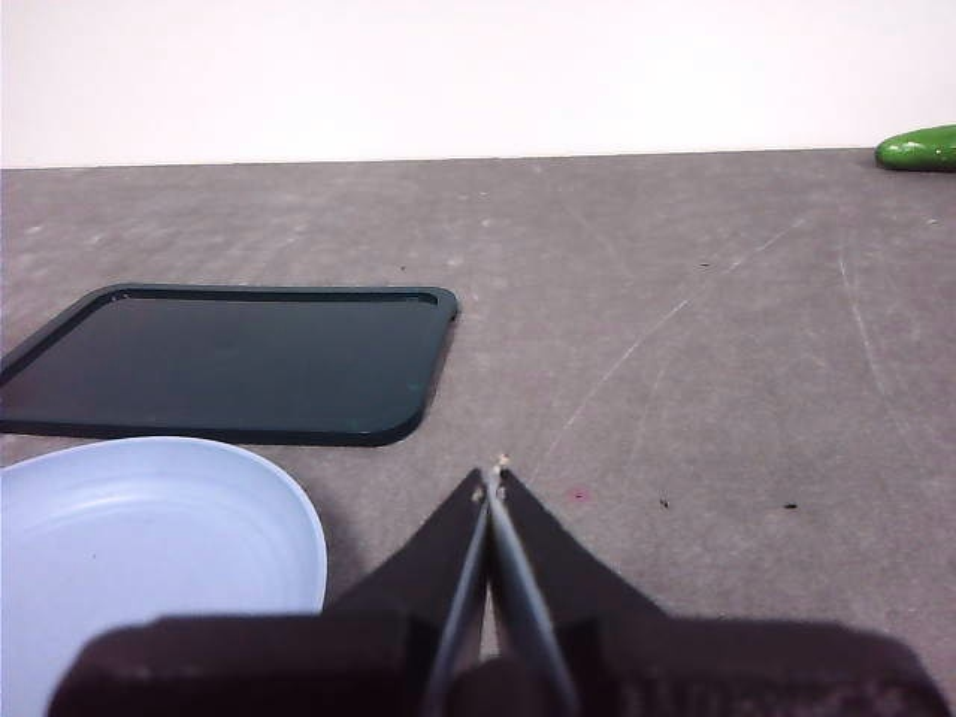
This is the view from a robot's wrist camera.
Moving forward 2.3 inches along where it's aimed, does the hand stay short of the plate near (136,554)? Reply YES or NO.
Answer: YES
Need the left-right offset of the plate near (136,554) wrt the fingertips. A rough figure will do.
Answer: left: 15 centimetres
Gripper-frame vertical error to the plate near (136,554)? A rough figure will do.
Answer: down: 11 centimetres
